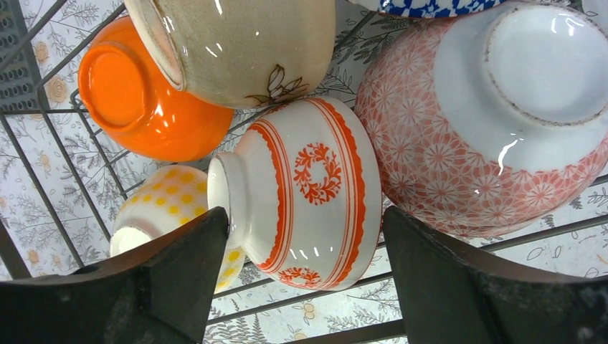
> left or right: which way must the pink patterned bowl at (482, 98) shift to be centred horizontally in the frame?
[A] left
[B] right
[A]
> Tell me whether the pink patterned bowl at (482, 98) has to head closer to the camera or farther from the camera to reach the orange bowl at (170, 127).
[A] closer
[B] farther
[B]
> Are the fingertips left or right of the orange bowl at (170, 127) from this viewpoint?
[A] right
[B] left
[A]
